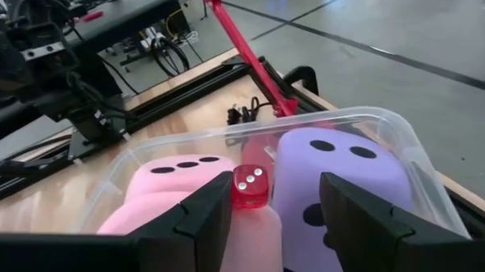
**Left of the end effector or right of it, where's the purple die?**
Right

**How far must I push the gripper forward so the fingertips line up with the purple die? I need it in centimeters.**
5.4 cm

